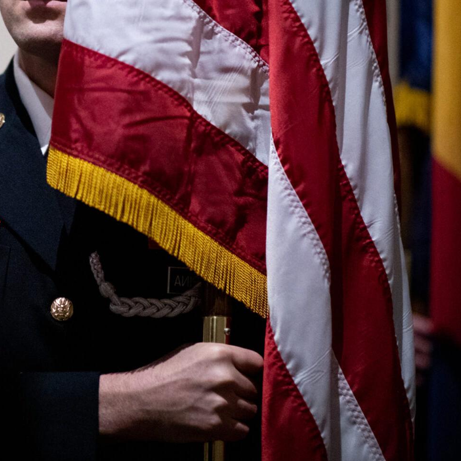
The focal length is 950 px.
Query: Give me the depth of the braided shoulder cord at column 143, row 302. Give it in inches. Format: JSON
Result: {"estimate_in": 31.0}
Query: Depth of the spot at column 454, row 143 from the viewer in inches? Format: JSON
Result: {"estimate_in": 40.4}
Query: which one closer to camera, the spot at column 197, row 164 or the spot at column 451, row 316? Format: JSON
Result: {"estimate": "spot at column 197, row 164"}
